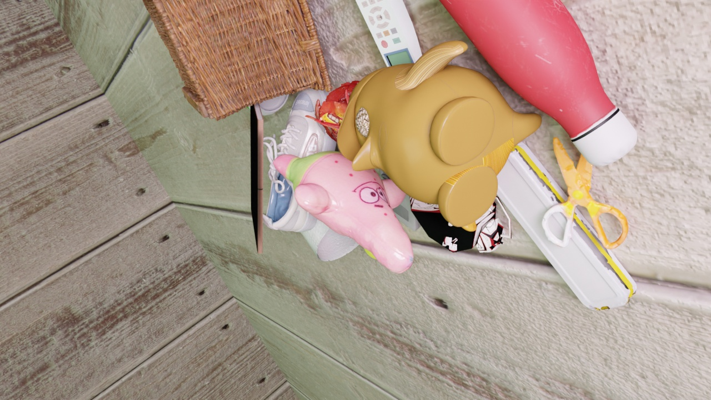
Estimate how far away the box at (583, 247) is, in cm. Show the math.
Opposite edges: (506, 162), (620, 307)
True size ≈ 20.0 cm
Apparent size = √((620 - 506)² + (307 - 162)²) = 184 px
Focal length ≈ 510 px
Depth = focal length · true size / apparent size = 510 · 20.0 / 184 = 55.4 cm
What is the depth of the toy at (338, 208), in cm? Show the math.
Opposite edges: (273, 160), (413, 256)
True size ≈ 22.5 cm
Apparent size = √((413 - 273)² + (256 - 160)²) = 170 px
Depth = focal length · true size / apparent size = 510 · 22.5 / 170 = 67.5 cm
